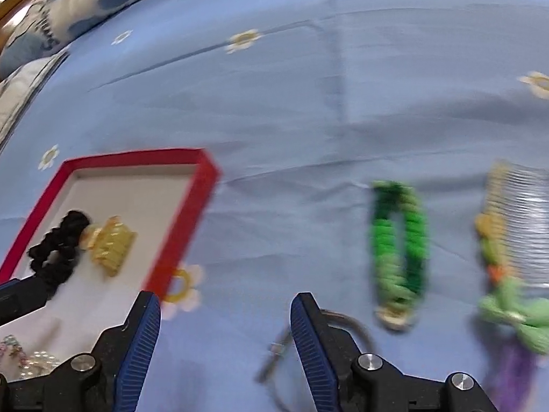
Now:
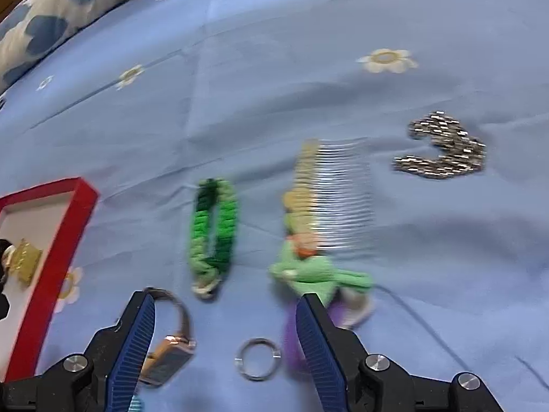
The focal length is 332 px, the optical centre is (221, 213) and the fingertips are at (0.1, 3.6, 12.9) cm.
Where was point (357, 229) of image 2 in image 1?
out of view
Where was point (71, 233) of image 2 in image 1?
[188, 218]
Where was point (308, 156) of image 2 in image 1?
[498, 177]
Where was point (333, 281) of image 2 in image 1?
out of view
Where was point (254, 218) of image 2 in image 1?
[441, 237]
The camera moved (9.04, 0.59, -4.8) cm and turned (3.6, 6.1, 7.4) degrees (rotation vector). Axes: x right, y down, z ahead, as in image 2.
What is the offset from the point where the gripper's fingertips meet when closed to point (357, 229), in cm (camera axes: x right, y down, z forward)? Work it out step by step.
Match in image 1: out of view, so can't triangulate
Depth by eye ≈ 18.2 cm
Right of the camera ≈ 7.9 cm
Down from the camera ≈ 1.0 cm
Offset = (right, down, depth) - fingertips = (7.9, 1.0, 18.2) - (0.1, 3.6, 12.9) = (7.8, -2.6, 5.3) cm
Would closing now pinch that exact spot? no
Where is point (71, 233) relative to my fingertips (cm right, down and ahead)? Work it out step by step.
Match in image 1: (188, 218)
Lens distortion: too large to triangulate
Depth by eye ≈ 27.8 cm
Right of the camera ≈ -13.6 cm
Down from the camera ≈ 1.8 cm
Offset = (right, down, depth) - fingertips = (-13.6, 1.8, 27.8) - (0.1, 3.6, 12.9) = (-13.7, -1.8, 14.9) cm
Would closing now pinch that exact spot? no
